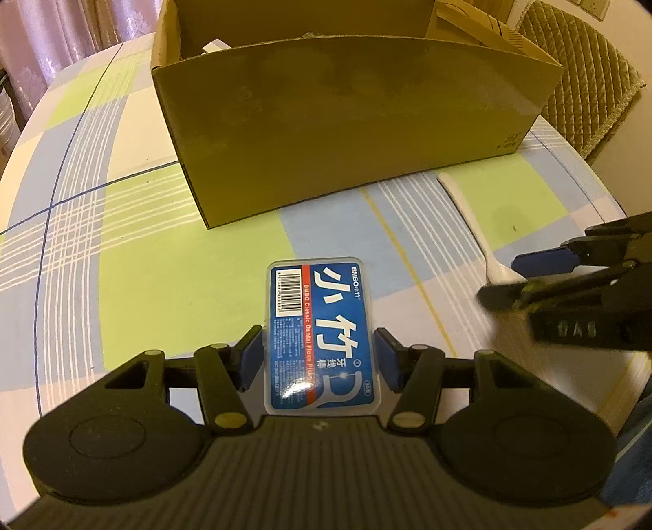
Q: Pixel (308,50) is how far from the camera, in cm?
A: ~11.7 cm
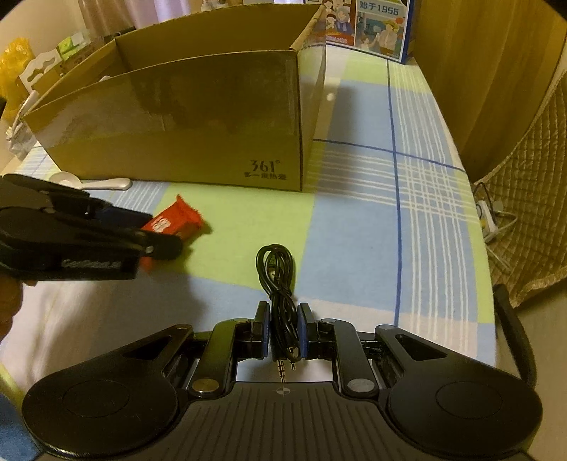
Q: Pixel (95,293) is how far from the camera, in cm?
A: ~18.9 cm
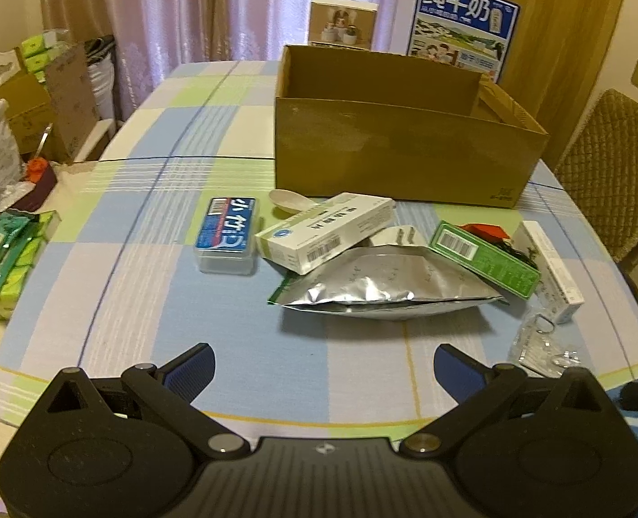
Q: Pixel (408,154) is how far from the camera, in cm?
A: ~36.1 cm
